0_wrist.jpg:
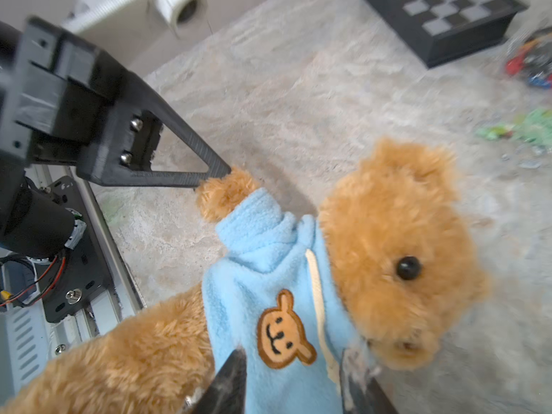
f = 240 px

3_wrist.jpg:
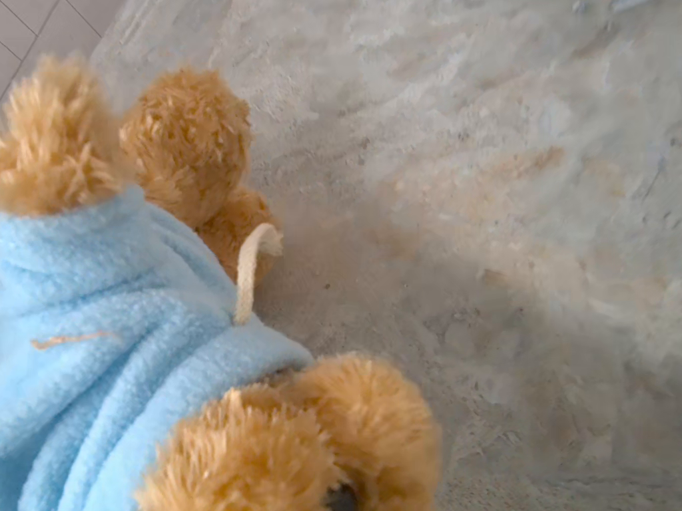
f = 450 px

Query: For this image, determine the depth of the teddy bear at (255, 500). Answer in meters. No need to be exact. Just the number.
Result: 0.07
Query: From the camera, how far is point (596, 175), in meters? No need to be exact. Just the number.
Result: 0.25
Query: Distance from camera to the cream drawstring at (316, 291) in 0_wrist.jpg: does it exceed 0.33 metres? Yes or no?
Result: no
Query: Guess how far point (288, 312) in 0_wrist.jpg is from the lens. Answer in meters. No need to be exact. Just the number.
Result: 0.13
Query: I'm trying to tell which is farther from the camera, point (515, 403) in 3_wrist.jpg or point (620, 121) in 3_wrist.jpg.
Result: point (620, 121) in 3_wrist.jpg
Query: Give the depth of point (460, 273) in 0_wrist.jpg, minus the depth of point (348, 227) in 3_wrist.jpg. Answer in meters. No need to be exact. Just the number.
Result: -0.17
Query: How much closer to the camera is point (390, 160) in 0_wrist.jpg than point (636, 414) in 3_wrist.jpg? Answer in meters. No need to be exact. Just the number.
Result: 0.06
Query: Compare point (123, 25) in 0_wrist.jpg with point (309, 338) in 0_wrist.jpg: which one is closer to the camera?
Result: point (309, 338) in 0_wrist.jpg
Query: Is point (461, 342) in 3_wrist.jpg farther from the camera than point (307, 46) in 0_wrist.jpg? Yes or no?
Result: no
